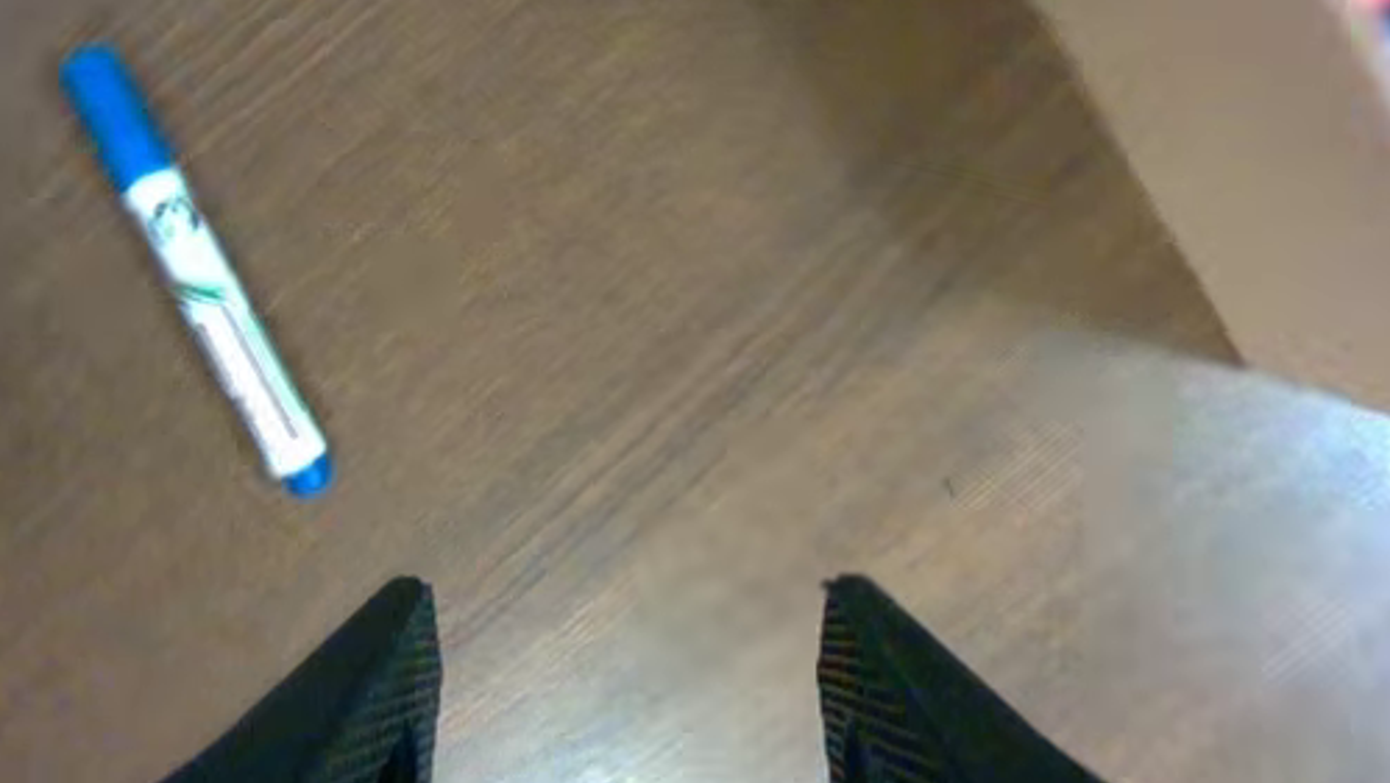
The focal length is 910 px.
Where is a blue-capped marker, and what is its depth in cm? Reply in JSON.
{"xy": [101, 90], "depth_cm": 25.4}
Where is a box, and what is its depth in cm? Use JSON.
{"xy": [1271, 121], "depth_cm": 19.7}
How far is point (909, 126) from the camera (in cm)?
26.6
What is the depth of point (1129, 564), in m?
0.283
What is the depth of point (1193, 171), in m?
0.239
